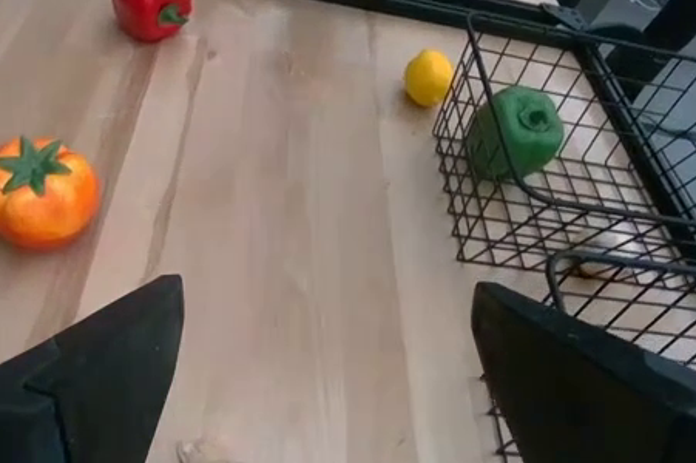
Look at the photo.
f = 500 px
Question: In a mirror-image copy of the picture, is the lemon farther right than the whitish bulb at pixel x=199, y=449?
Answer: no

Question: If the whitish bulb were knocked straight sideways toward the farther of the photo's left and right edges, which edge would it head for, left or right?
Answer: right

Question: If a second camera were placed far out along the first camera's view direction, facing back at it, which object would it see as more distant, the lemon or the whitish bulb?
Answer: the whitish bulb

Question: Applying a synthetic depth-of-field filter focused right near the lens, which would lose less detail, the whitish bulb or the lemon?
Answer: the whitish bulb

